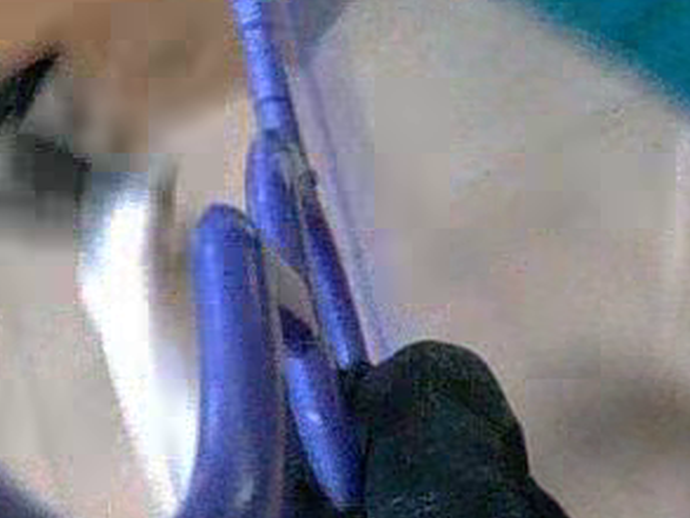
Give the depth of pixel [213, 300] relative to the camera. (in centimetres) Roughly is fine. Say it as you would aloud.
eight centimetres

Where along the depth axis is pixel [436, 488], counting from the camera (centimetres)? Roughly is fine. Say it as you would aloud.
seven centimetres

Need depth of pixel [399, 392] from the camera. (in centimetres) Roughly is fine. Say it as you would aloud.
eight centimetres

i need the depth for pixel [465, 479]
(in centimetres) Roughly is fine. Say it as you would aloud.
seven centimetres

